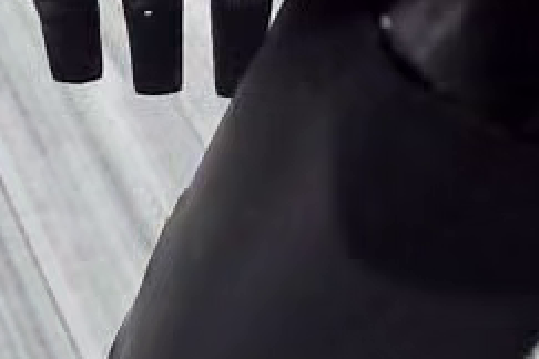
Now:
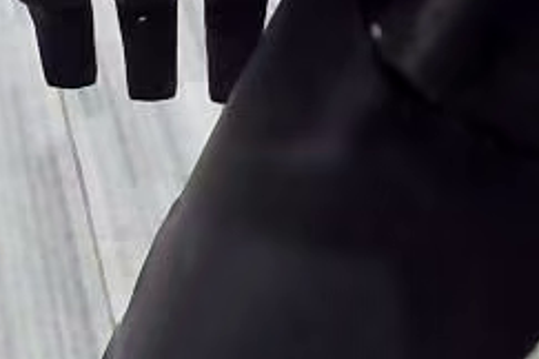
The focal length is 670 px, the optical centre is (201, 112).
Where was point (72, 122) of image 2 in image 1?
out of view
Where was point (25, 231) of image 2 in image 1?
out of view
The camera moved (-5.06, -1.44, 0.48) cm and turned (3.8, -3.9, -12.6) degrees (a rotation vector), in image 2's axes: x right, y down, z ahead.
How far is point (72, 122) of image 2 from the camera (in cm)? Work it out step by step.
In image 1: out of view, so can't triangulate
Depth ≈ 66.4 cm
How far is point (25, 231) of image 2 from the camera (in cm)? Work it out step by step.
In image 1: out of view, so can't triangulate
Depth ≈ 61.9 cm
